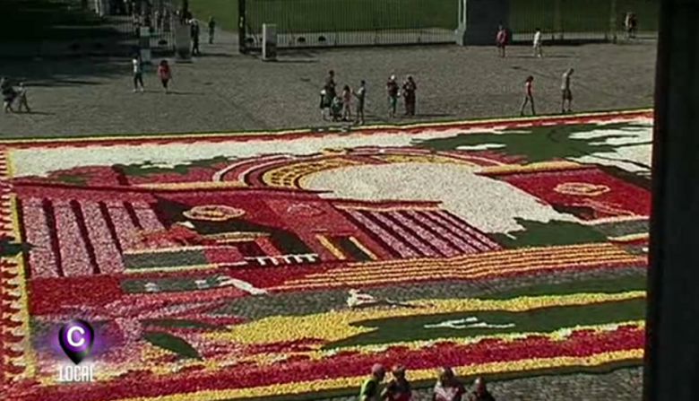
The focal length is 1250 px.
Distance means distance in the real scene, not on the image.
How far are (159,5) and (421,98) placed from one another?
1162 inches

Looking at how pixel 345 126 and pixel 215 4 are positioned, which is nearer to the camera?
pixel 345 126

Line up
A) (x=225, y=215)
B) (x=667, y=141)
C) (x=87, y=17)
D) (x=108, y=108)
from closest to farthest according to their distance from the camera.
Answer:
1. (x=667, y=141)
2. (x=225, y=215)
3. (x=108, y=108)
4. (x=87, y=17)

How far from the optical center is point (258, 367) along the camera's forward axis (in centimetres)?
1681

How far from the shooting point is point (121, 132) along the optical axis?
33812 mm

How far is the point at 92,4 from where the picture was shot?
241 feet

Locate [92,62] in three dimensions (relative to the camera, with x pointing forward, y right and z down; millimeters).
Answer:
(48656, -9977, -5363)

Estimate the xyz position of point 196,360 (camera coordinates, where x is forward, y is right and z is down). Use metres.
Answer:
(17.08, -2.08, 2.18)

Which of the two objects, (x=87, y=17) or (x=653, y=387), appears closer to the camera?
(x=653, y=387)

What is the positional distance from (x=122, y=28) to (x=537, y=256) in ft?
137

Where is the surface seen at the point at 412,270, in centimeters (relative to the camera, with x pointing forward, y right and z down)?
(2117, 107, 118)

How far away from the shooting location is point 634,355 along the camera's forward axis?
17.2 metres

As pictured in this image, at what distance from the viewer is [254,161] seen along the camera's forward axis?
30.0m

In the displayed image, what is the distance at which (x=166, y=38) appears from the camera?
55.0 metres

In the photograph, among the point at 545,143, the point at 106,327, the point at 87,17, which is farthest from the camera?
the point at 87,17

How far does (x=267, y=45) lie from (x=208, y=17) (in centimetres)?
1747

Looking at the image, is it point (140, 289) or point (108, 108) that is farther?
point (108, 108)

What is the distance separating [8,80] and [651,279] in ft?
109

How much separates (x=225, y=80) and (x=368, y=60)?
24.1 feet

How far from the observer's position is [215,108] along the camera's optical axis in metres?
37.7

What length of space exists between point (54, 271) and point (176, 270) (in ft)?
6.65

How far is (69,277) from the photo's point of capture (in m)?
20.5

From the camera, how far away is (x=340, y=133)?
33.8m
